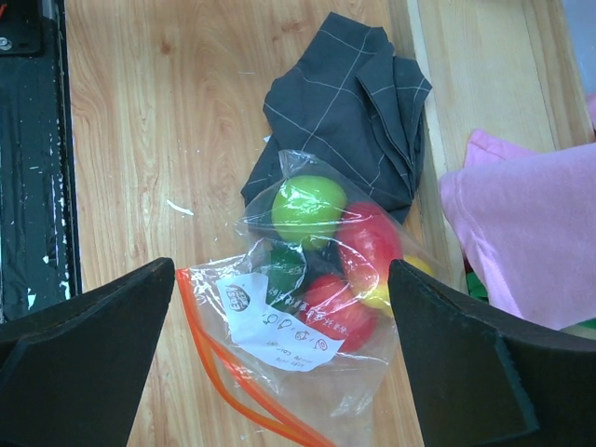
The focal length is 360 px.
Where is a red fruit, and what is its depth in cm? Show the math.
Pixel: (336, 314)
Opposite edges: (308, 289), (369, 337)
Size in the image = √((369 − 308)² + (337 − 289)²) = 78 px
Physical size ≈ 6.7 cm
Depth = focal length × physical size / size in the image = 360 × 6.7 / 78 = 30.9 cm
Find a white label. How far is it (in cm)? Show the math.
Pixel: (270, 334)
Opposite edges: (217, 281), (317, 365)
Size in the image = √((317 − 217)² + (365 − 281)²) = 131 px
Physical size ≈ 11.5 cm
Depth = focal length × physical size / size in the image = 360 × 11.5 / 131 = 31.6 cm
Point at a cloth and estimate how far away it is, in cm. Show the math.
Pixel: (346, 106)
Opposite edges: (264, 102), (423, 143)
Size in the image = √((423 − 264)² + (143 − 102)²) = 164 px
Physical size ≈ 19.6 cm
Depth = focal length × physical size / size in the image = 360 × 19.6 / 164 = 43.0 cm
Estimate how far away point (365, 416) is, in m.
0.402
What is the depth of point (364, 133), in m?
0.437
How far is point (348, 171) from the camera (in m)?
0.432
